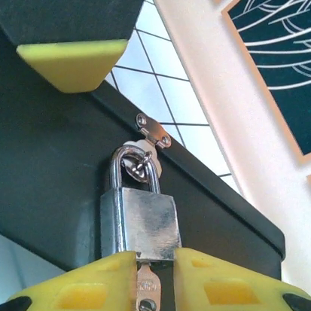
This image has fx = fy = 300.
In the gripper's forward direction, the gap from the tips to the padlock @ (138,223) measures 0.017 metres.
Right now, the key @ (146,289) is 0.014 metres from the gripper tips.
